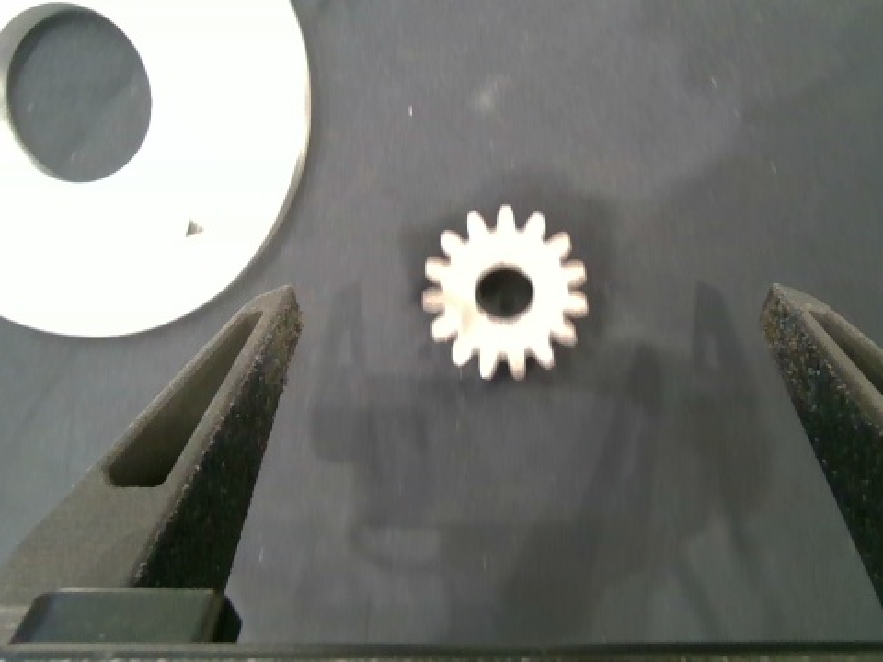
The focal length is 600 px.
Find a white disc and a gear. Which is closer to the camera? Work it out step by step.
White disc: pixel (81, 258), depth ≈ 17.9 cm
Gear: pixel (506, 258), depth ≈ 15.7 cm
Compare the depths: 15.7 < 17.9
Answer: gear
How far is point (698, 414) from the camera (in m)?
0.18
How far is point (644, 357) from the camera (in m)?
0.18
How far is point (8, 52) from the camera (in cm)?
17.8
